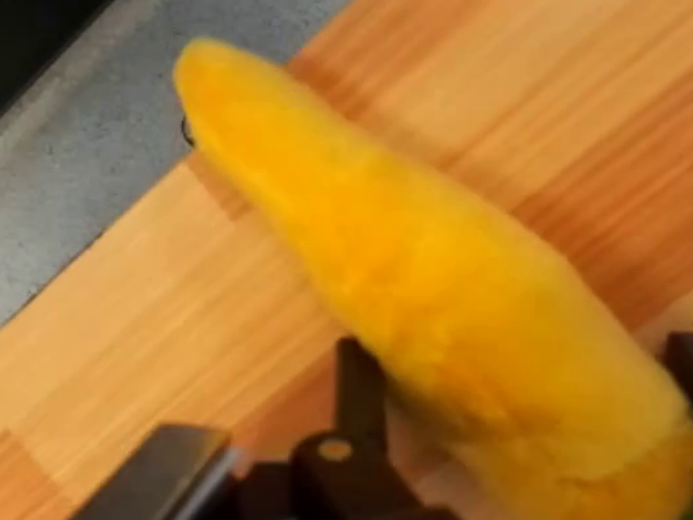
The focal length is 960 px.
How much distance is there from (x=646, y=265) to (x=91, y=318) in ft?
0.36

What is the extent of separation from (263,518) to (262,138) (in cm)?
6.9

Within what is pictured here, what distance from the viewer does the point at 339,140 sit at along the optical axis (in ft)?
0.53

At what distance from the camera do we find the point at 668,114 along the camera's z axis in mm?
163

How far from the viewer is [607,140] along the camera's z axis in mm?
166

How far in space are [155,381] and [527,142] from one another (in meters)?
0.09

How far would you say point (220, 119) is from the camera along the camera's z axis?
0.556 feet

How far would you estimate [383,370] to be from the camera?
0.16 m

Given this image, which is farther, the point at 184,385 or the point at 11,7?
the point at 11,7

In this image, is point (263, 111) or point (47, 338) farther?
point (47, 338)

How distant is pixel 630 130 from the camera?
0.541ft

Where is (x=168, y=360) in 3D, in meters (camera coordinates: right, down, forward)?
(-0.036, 0.020, 0.195)

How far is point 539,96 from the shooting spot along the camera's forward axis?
0.549 feet

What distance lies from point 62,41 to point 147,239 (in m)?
0.64

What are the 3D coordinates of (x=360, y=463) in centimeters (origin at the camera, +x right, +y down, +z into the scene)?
(0.2, 2.6, 12.4)

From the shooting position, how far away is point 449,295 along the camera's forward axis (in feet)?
0.48

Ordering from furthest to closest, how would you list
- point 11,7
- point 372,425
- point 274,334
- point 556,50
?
point 11,7
point 274,334
point 556,50
point 372,425

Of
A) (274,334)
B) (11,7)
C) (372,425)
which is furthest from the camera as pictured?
(11,7)

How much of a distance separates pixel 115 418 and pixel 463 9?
10.8 centimetres

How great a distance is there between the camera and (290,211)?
16.2 cm

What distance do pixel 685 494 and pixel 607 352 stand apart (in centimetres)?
2.5

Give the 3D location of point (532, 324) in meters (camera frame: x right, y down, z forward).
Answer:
(0.028, 0.010, 0.142)

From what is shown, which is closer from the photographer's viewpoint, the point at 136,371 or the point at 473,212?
the point at 473,212
